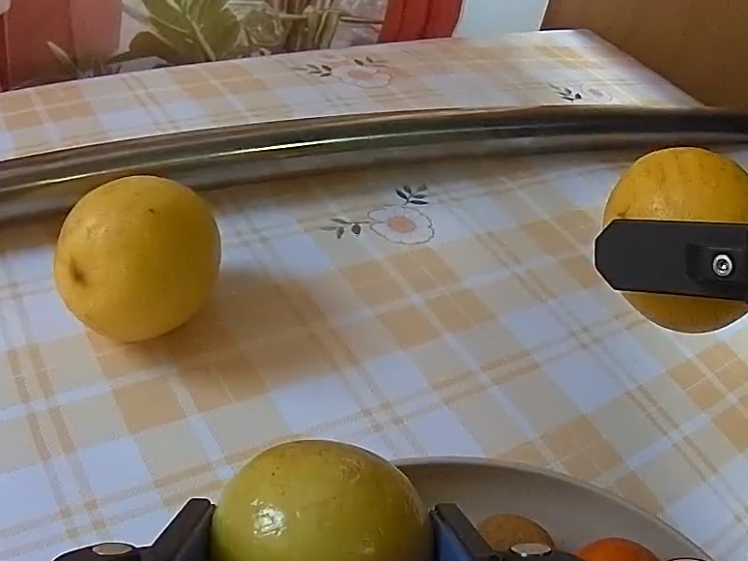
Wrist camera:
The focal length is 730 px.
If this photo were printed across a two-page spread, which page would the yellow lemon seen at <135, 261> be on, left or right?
left
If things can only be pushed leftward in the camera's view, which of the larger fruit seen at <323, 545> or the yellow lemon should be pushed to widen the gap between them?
the yellow lemon
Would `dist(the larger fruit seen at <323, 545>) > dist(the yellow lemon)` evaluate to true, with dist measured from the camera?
no
